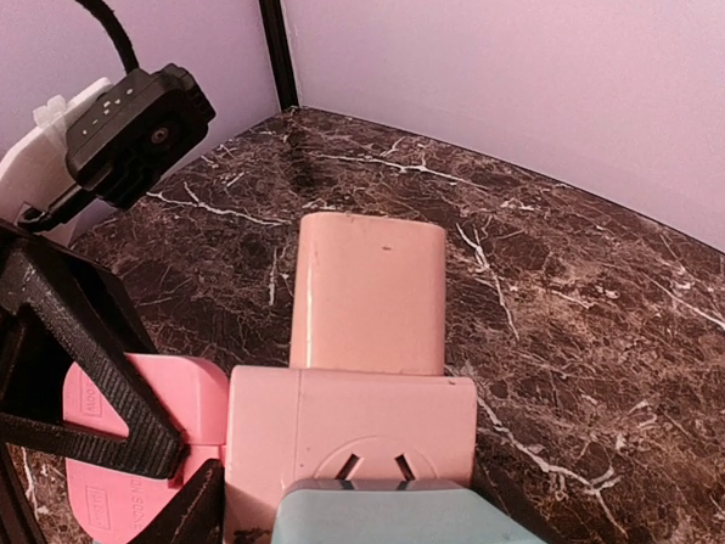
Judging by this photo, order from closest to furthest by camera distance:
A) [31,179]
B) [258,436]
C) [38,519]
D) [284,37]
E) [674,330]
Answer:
[258,436] → [31,179] → [38,519] → [674,330] → [284,37]

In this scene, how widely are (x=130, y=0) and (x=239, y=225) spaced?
41.8cm

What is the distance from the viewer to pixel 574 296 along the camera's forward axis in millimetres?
385

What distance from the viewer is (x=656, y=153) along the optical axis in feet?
1.420

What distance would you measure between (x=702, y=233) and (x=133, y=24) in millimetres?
892

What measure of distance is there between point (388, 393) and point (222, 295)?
37.0 cm

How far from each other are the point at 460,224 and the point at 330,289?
0.396 m

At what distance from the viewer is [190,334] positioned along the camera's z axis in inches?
15.50

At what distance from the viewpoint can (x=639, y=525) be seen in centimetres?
22.3

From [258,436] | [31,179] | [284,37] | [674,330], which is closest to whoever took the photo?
[258,436]

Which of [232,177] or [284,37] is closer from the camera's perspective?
[232,177]

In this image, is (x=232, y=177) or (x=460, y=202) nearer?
(x=460, y=202)

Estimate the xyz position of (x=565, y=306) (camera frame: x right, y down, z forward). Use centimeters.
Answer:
(20.0, 3.4, 37.8)

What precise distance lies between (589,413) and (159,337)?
16.14 inches

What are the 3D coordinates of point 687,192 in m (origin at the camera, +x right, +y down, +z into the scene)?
(0.428, -0.102, 0.427)

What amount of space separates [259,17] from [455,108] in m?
0.428

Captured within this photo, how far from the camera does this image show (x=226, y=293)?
0.429 meters

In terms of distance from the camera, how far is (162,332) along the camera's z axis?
39.5 centimetres

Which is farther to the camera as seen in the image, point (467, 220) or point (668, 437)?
point (467, 220)

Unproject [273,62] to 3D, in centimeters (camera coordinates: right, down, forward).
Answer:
(-17.9, -42.5, 76.2)

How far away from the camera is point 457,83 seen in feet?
1.882

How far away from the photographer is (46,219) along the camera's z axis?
0.401ft

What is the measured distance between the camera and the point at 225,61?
2.227 ft
